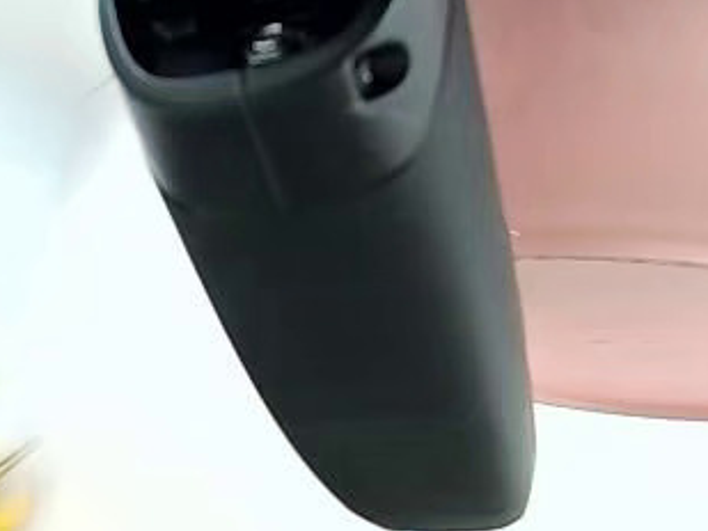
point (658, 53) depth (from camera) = 80 millimeters.
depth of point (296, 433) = 76 millimeters.
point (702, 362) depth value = 178 millimeters.
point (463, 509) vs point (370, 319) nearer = Point (370, 319).
